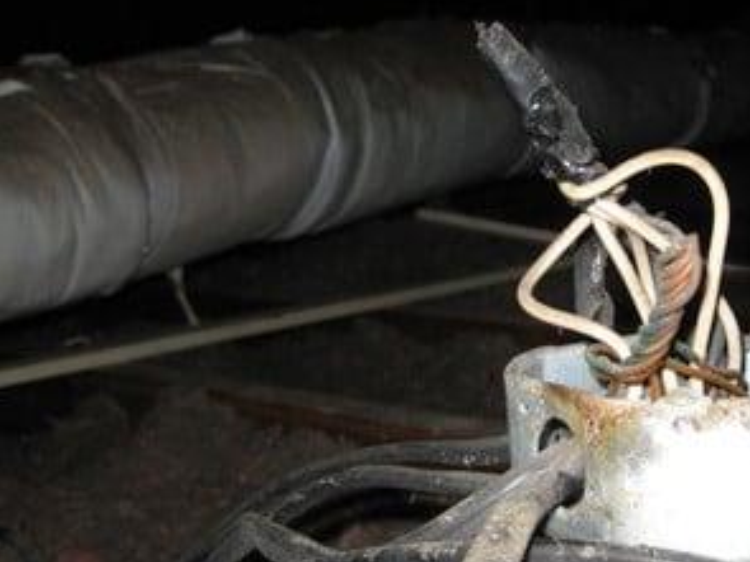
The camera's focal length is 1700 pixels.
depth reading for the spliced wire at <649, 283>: 0.430 metres
